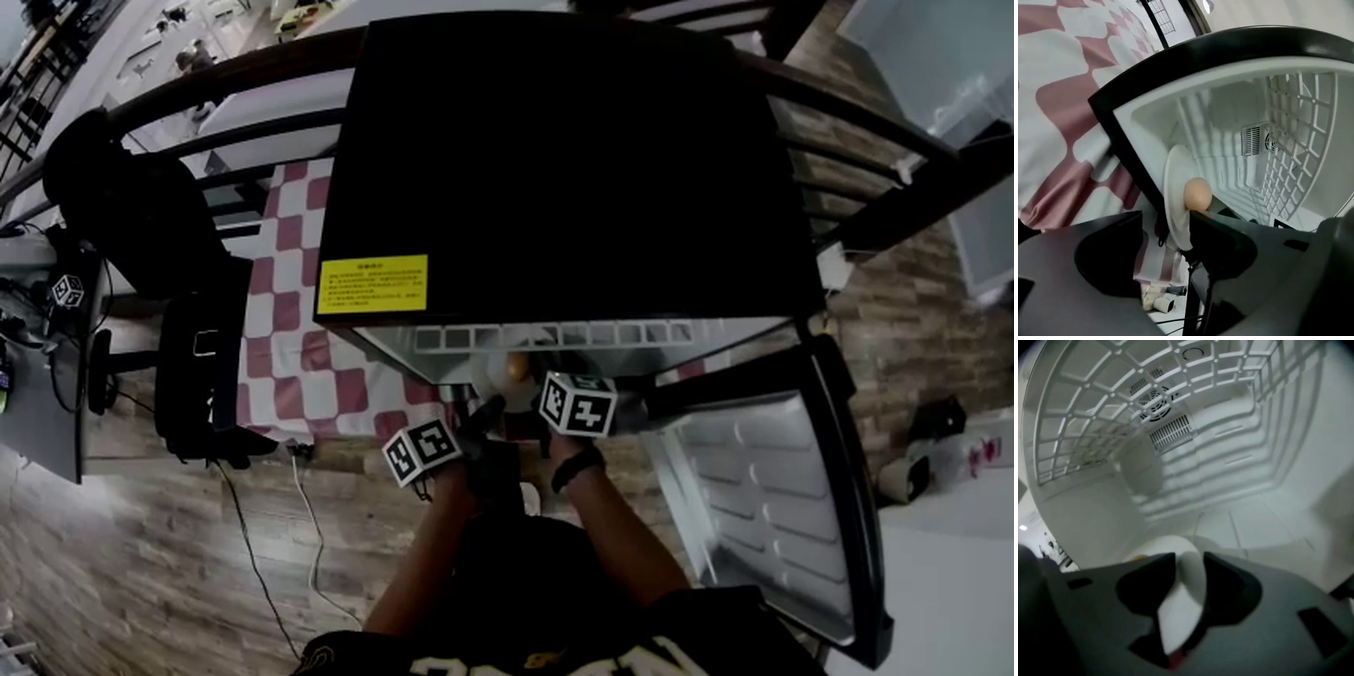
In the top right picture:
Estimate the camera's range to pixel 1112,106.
7.0 centimeters
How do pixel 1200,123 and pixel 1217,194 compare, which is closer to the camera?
Pixel 1200,123
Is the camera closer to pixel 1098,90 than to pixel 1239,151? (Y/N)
Y
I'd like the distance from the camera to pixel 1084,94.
7.8 centimeters
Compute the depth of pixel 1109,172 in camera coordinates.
10.8 centimeters
